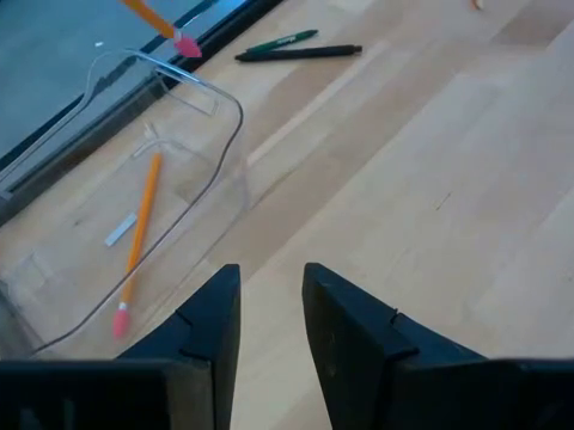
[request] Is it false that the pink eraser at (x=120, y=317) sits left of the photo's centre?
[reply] no
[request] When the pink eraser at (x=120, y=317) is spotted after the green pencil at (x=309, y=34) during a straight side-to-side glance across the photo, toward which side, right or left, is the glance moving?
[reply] left
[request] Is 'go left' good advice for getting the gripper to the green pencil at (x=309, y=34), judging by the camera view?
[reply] no
